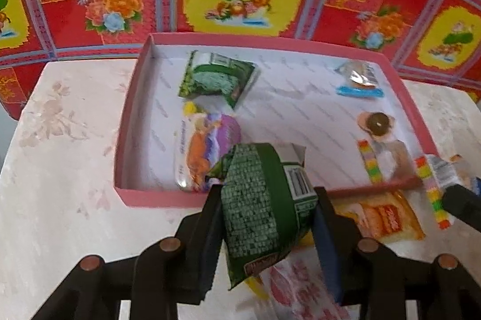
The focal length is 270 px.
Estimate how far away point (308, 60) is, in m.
0.315
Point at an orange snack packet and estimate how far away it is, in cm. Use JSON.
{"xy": [388, 214], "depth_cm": 19.4}
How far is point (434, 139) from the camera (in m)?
0.293
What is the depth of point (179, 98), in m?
0.247
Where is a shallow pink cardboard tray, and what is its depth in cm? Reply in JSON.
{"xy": [124, 156], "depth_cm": 18.1}
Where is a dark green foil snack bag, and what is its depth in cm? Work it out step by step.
Position in the image: (263, 211)
Endpoints: (223, 217), (315, 207)
Size in pixels = √((315 − 223)² + (217 − 207)²) = 93 px
Actual size ≈ 3.7 cm
Depth = focal length × actual size ÷ size in pixels = 270 × 3.7 ÷ 93 = 10.7 cm
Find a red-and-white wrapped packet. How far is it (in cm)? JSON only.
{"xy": [308, 298], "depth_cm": 13.5}
